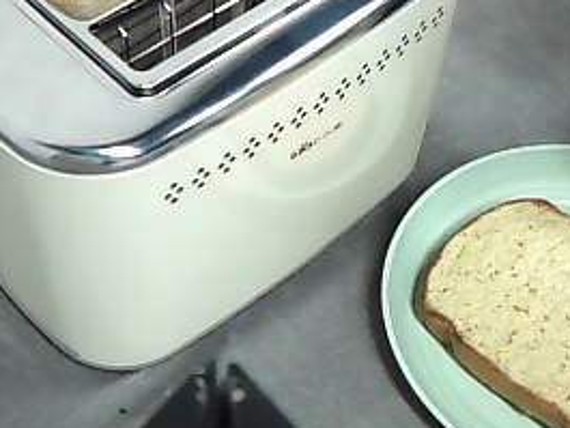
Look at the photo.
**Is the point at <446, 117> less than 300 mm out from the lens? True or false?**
False.

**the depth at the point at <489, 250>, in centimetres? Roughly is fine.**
53 cm.

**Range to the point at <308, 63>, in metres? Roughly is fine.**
0.40 m.

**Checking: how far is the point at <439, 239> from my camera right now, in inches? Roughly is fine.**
22 in.

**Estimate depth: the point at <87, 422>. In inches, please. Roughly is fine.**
19 in.

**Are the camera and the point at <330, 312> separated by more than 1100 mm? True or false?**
False.

